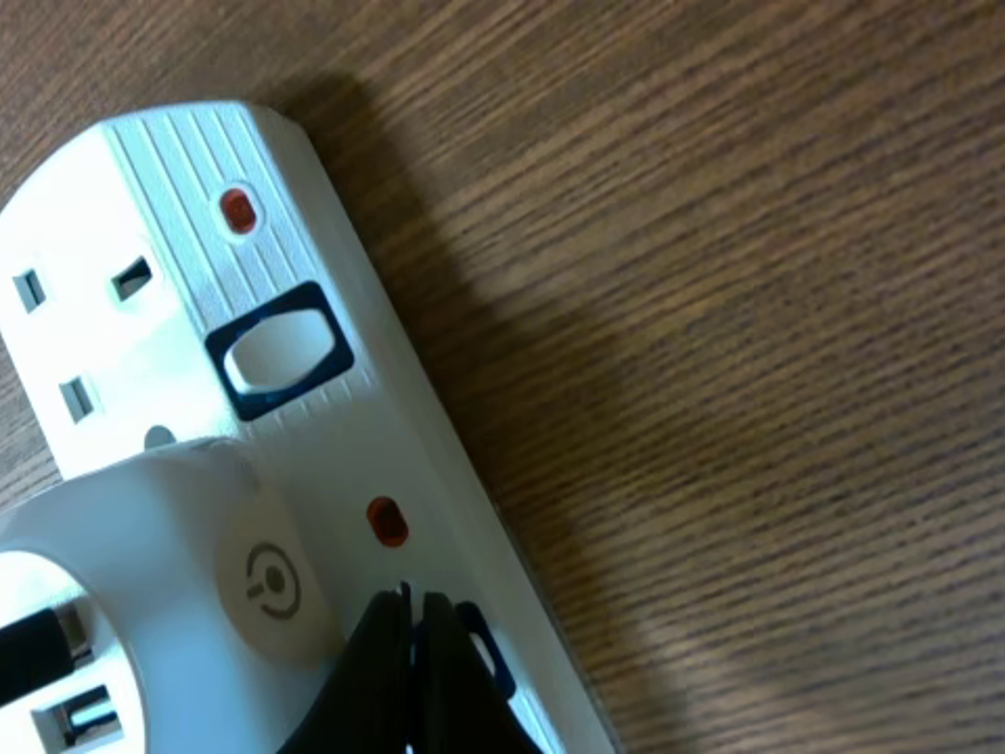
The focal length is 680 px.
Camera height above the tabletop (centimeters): 11.0
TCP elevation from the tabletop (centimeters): 2.7
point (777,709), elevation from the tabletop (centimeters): 0.0
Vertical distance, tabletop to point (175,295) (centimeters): 2.6
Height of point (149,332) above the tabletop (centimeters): 2.6
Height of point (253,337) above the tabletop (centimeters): 2.3
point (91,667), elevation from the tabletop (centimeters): 6.0
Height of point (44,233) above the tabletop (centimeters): 2.6
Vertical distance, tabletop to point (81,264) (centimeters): 2.6
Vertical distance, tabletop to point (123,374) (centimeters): 2.5
